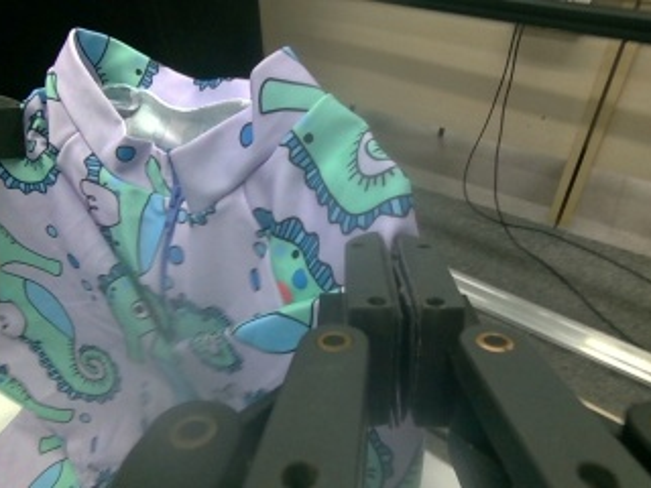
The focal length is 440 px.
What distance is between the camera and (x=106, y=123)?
0.185 meters

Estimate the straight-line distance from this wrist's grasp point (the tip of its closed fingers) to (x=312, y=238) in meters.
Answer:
0.027

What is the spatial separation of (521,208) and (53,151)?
4.853 ft

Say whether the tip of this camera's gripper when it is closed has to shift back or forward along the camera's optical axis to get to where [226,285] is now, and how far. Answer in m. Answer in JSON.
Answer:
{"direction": "forward", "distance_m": 0.046}

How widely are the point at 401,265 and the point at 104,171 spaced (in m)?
0.143

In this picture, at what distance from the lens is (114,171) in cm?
18.3

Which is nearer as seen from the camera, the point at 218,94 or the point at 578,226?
the point at 218,94

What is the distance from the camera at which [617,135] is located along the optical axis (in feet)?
3.644

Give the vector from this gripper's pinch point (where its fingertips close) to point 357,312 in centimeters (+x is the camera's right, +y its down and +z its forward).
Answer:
(-0.9, 0.6, -3.6)

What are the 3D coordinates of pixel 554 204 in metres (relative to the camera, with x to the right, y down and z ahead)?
(0.721, -0.125, 1.353)

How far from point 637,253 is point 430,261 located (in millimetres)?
1491

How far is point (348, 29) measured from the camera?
137.0cm

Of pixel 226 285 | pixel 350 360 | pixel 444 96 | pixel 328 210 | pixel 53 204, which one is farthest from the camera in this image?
pixel 444 96

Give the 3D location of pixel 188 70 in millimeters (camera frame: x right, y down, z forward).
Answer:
(-350, -446, 1146)

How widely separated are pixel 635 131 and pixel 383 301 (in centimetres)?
130.6

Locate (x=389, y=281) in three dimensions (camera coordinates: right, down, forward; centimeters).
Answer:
(1.3, 0.7, 8.5)

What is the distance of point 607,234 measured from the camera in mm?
1333

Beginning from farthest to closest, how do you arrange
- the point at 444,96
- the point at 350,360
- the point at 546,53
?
the point at 444,96, the point at 546,53, the point at 350,360

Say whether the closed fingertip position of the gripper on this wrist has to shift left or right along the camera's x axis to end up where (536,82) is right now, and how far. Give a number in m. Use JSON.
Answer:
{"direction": "right", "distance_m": 0.545}

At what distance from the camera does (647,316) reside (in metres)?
1.114

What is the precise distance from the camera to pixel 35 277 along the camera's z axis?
207 millimetres

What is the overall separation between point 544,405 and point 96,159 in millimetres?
187

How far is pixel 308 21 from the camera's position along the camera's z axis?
4.732 feet

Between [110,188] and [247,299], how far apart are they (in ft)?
0.255

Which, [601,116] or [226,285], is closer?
[226,285]

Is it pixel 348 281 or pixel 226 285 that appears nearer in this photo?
pixel 348 281

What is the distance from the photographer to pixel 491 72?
1.186 meters
